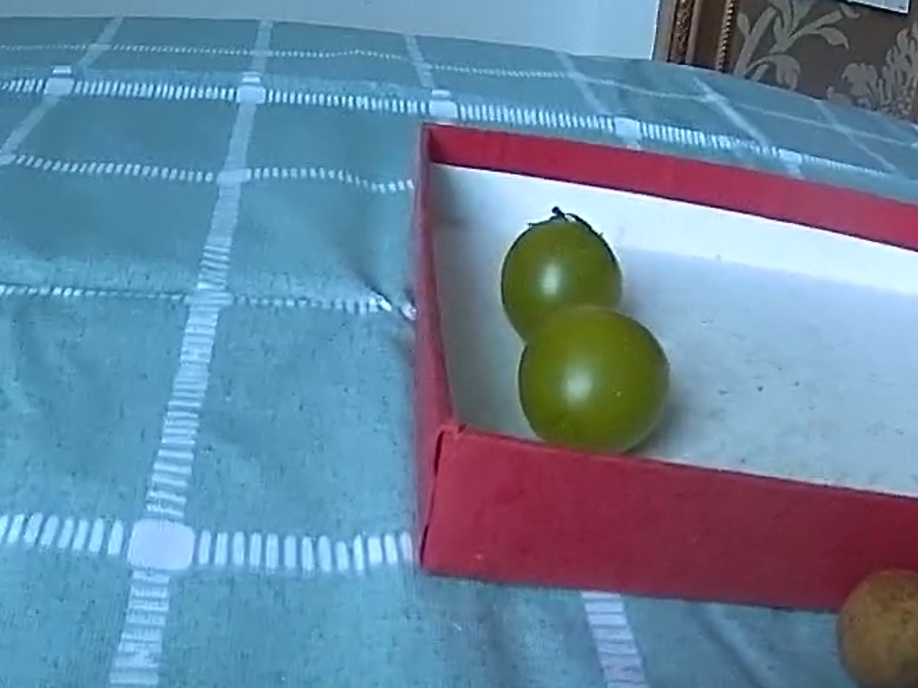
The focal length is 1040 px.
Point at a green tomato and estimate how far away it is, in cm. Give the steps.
Pixel: (594, 374)
Opposite edges: (520, 365), (667, 392)
Size in pixels = sqrt((667 - 520)^2 + (392 - 365)^2) = 149 px
True size: about 3.3 cm
Depth = focal length * true size / size in pixels = 1040 * 3.3 / 149 = 23.0 cm
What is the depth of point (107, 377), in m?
0.25
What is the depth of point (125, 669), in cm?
17.5
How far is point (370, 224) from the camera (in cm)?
33.6
